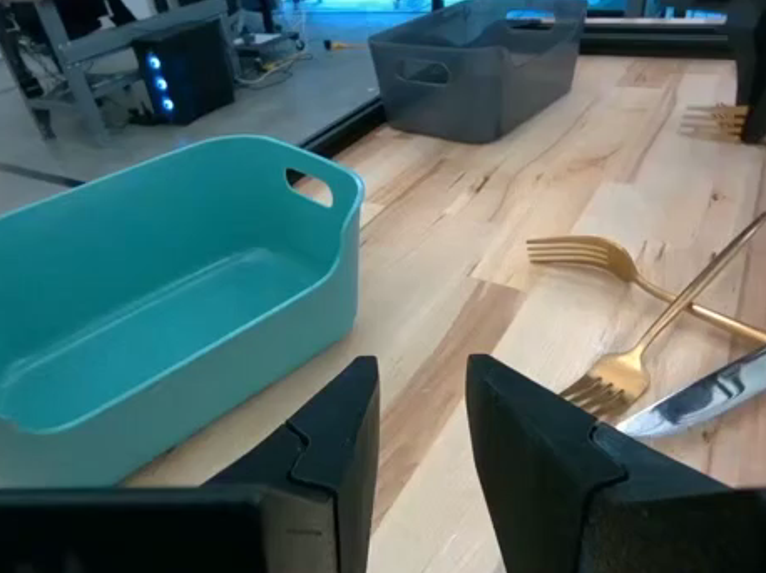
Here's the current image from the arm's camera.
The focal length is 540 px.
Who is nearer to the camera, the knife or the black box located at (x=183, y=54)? the knife
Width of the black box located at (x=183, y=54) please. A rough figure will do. 50 cm
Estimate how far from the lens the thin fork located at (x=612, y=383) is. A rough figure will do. 24 cm
